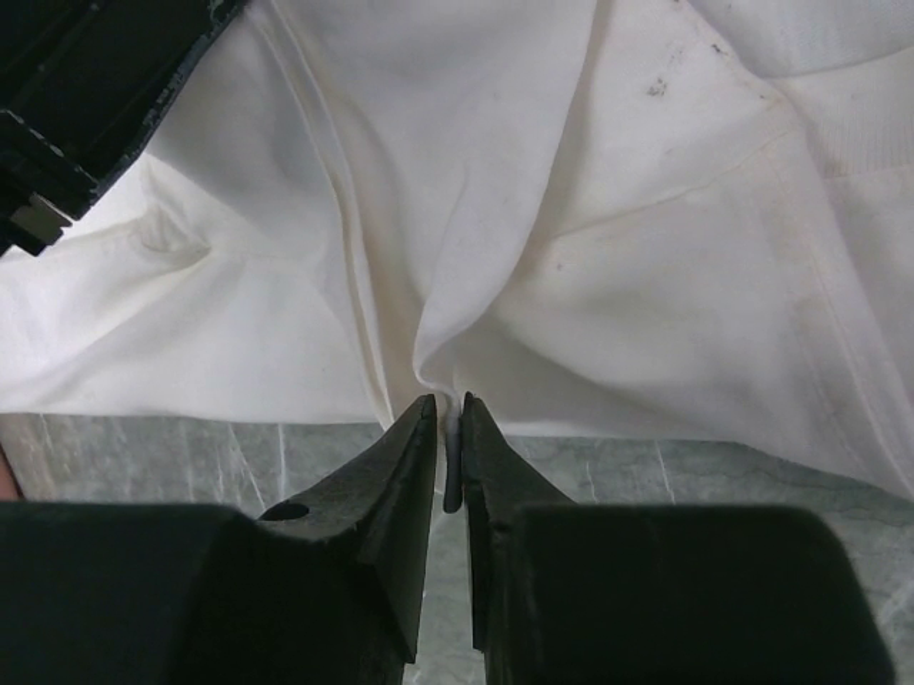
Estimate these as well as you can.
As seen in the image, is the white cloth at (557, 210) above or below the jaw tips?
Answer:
Above.
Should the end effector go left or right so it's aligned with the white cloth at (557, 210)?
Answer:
Right.
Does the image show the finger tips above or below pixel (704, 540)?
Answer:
Above.
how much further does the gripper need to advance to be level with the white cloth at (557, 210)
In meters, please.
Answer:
Approximately 0.033 meters.
